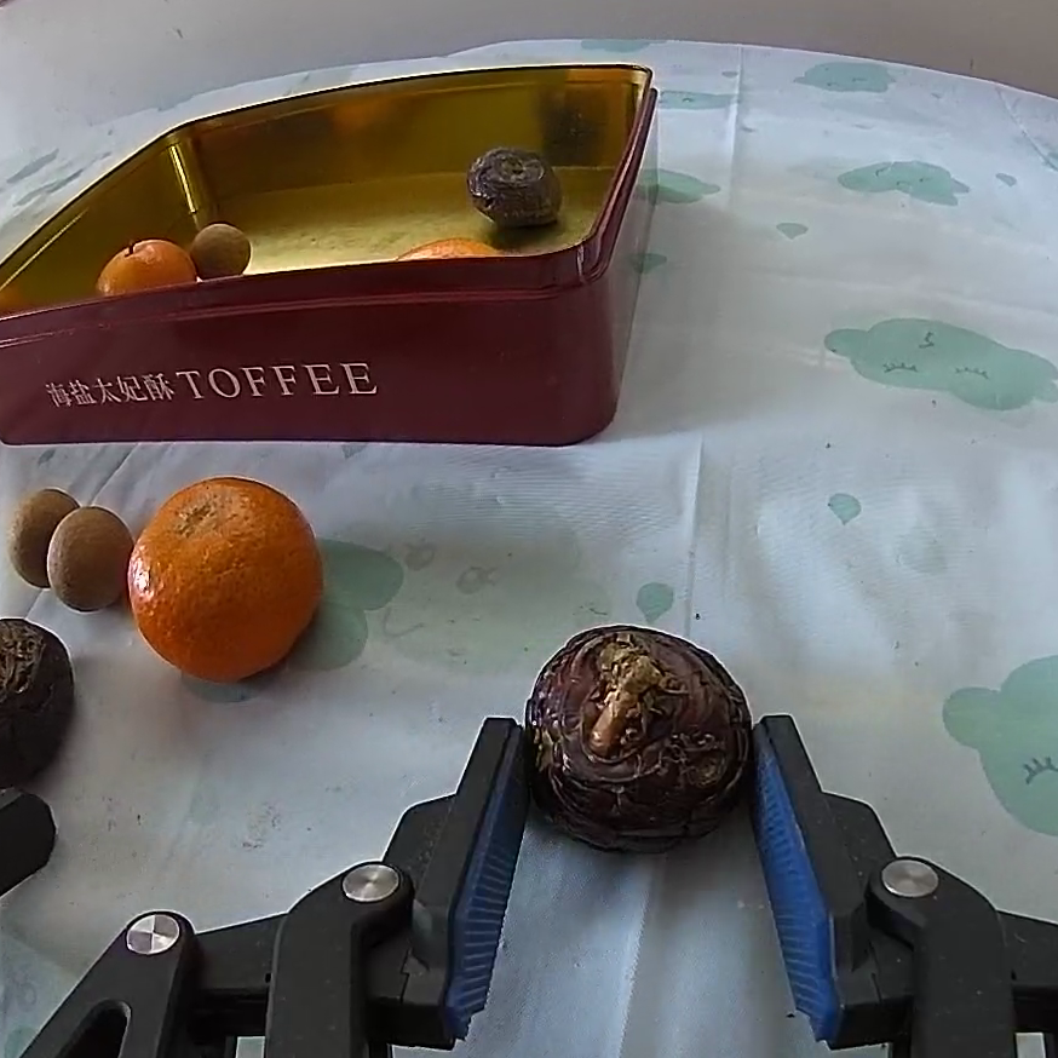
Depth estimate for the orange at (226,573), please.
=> roughly 4.8 in
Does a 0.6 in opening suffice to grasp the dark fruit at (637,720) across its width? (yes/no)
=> no
